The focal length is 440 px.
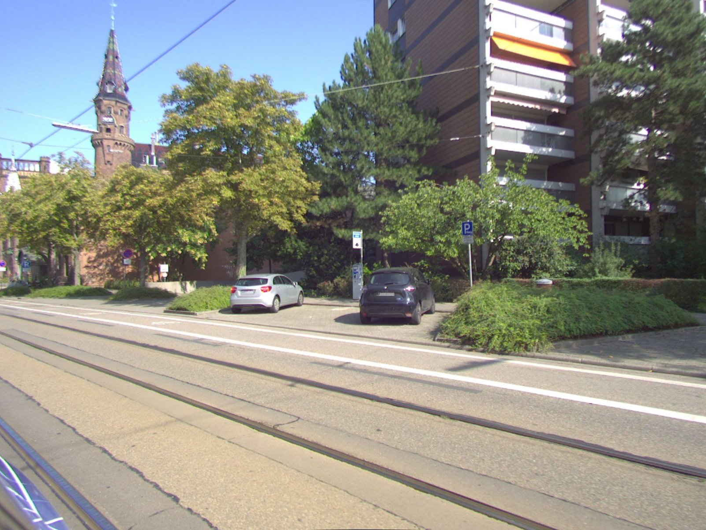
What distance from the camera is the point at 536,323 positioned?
26.9ft

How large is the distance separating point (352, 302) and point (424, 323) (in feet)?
27.2

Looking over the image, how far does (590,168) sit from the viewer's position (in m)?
21.5

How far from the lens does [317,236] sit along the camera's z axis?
24610mm

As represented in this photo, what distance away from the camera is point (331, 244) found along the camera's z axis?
25.5m

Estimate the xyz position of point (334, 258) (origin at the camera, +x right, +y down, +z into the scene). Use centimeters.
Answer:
(-96, -35, 2335)

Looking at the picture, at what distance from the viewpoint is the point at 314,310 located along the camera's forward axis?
18.0 metres

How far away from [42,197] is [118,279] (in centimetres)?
1325

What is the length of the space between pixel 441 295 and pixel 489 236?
3448mm

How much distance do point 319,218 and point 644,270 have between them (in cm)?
1577

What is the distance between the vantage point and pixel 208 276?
51.0 metres

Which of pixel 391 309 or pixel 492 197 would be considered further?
pixel 492 197

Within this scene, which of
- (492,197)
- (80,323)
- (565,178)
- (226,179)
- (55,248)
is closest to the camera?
(80,323)

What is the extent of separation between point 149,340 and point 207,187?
9105mm

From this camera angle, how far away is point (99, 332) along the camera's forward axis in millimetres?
12509

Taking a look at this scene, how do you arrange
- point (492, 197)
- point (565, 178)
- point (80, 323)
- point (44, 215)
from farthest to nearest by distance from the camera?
point (44, 215), point (565, 178), point (492, 197), point (80, 323)

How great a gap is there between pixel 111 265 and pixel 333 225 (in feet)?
114

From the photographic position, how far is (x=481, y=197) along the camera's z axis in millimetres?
17240

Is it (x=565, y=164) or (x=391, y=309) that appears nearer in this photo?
(x=391, y=309)

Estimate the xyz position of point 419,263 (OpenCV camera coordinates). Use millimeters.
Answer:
(3617, -99, 23701)

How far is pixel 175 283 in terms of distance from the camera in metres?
44.0

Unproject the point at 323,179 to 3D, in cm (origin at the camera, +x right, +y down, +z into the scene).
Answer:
(-155, -447, 2363)

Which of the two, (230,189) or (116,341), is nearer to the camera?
(116,341)
